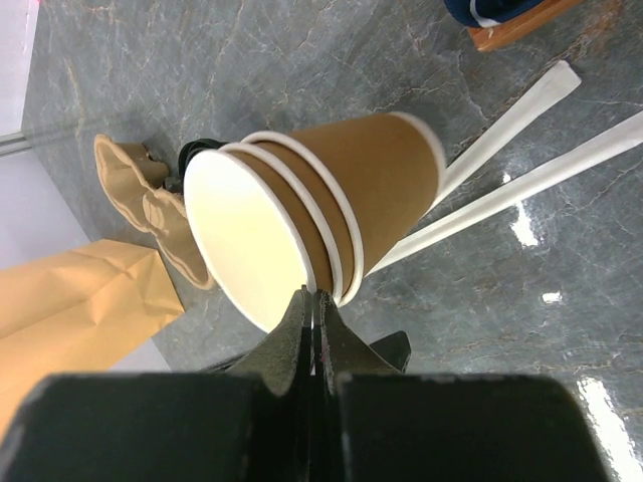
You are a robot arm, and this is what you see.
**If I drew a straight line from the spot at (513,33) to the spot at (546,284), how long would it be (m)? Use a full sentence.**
The Euclidean distance from the spot at (513,33) to the spot at (546,284) measures 0.145 metres.

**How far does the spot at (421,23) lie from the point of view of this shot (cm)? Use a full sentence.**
The spot at (421,23) lies at roughly 21.0 centimetres from the camera.

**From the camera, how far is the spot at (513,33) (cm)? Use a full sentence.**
The depth of the spot at (513,33) is 15.5 centimetres.

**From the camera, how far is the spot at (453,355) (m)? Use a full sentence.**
Looking through the camera, the spot at (453,355) is about 0.303 metres away.

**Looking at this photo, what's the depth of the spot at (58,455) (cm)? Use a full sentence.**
The camera sees the spot at (58,455) at a depth of 3.0 centimetres.

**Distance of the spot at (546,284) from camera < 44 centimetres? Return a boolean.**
true

